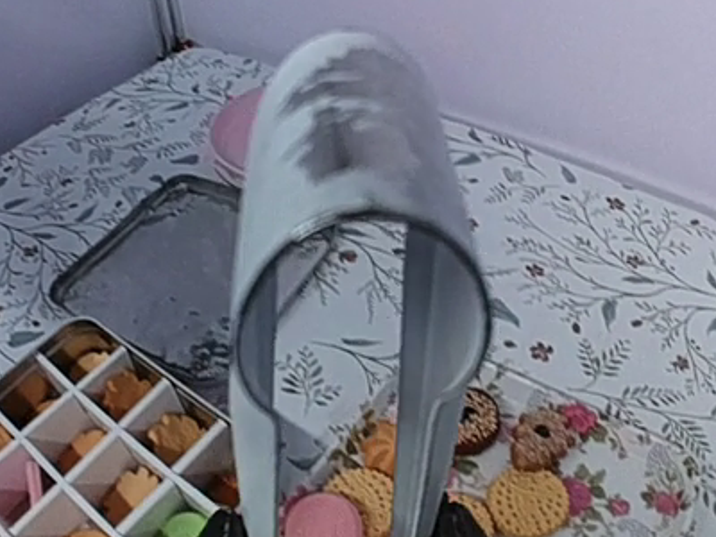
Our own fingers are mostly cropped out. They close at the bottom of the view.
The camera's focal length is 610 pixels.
lateral correction for the flowered tray seen at (629, 482) ... right
camera-to-flowered tray seen at (629, 482) distance ... 31.8 cm
